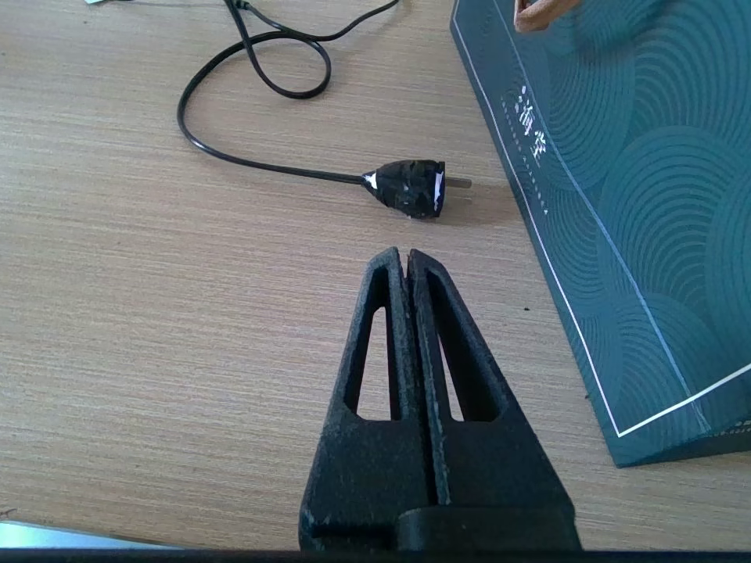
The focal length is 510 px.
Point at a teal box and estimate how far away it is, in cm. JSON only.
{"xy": [670, 108], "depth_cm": 16.9}
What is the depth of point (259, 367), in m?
0.237
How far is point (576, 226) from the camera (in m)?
0.236
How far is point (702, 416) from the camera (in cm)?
17.1
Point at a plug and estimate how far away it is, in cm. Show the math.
Pixel: (407, 184)
Opposite edges: (415, 160), (418, 218)
Size in pixels = sqrt((418 - 415)^2 + (218 - 160)^2) = 58 px
Actual size ≈ 3.1 cm
Depth = focal length * actual size / size in pixels = 510 * 3.1 / 58 = 27.3 cm
